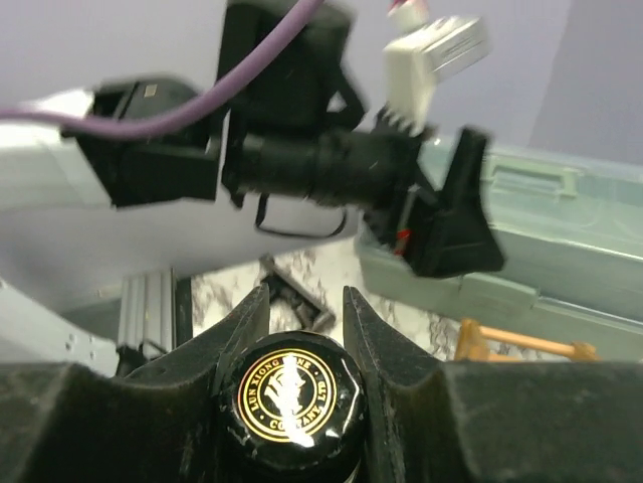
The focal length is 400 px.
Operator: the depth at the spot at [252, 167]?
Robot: about 25.0 centimeters
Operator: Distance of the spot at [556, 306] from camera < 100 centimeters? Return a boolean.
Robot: true
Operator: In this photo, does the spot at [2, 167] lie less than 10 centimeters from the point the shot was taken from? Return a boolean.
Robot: false
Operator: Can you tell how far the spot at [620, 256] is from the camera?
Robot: about 43.1 centimeters
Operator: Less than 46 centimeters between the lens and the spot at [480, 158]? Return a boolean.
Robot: true
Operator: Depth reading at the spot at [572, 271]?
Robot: about 46.0 centimeters
